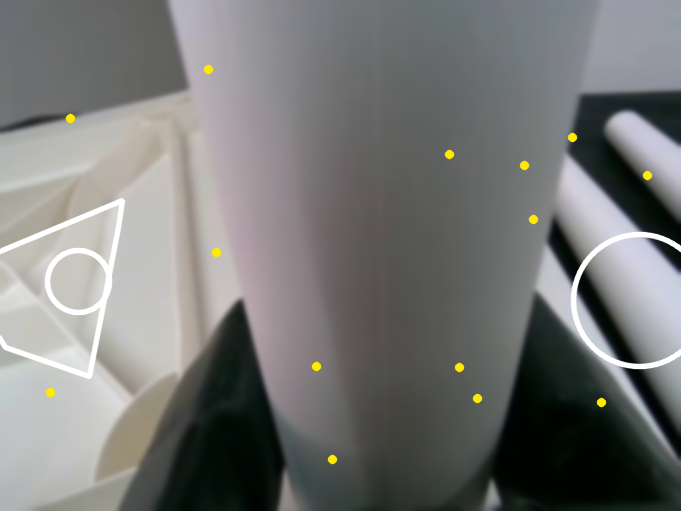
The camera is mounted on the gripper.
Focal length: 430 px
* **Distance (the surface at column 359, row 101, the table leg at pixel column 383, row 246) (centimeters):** 1.8
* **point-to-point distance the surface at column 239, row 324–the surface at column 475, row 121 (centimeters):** 4.7
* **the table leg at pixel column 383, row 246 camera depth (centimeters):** 5.4
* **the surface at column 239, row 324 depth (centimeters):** 7.0
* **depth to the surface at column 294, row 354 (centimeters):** 5.5
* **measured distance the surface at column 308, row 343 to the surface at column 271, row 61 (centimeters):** 3.4
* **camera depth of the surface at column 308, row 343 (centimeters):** 5.5
